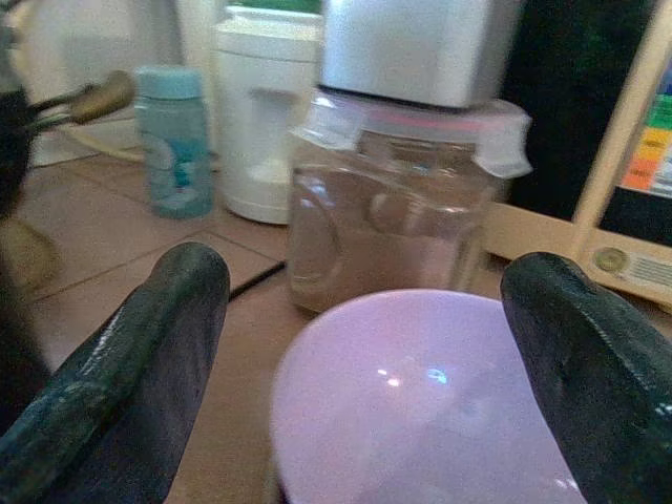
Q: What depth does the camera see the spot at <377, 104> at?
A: 8.4 in
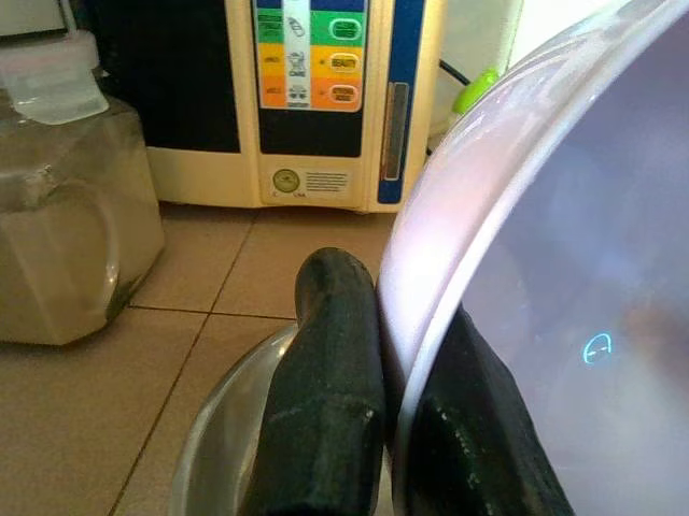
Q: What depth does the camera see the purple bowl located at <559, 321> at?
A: 5.6 in
